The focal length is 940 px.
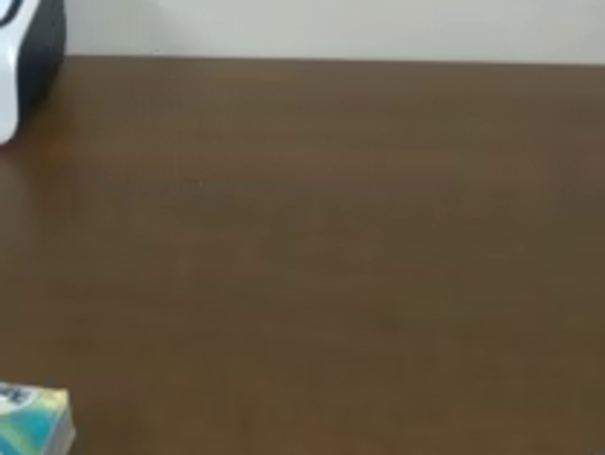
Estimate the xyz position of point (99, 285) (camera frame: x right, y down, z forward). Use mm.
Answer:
(-91, 26, 418)

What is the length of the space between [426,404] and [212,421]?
0.078 meters

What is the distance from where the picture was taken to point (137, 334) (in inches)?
15.42

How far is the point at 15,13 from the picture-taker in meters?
0.521

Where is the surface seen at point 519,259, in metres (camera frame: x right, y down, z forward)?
(0.092, 0.013, 0.445)

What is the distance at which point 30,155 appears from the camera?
520 millimetres

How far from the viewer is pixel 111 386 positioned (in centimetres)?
36.4

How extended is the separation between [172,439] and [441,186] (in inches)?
8.44

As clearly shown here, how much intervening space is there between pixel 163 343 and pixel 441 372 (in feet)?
0.354

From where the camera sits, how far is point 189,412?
1.161 ft

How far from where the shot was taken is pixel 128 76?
0.610 metres

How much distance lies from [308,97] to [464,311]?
0.708 ft

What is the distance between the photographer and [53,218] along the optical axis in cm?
46.4

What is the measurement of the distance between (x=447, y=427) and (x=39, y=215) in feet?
0.742

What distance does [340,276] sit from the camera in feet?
1.411

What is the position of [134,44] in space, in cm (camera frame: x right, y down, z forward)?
(-11.6, -12.6, 63.7)

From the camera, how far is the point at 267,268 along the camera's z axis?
433mm

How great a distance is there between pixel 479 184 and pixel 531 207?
0.030m
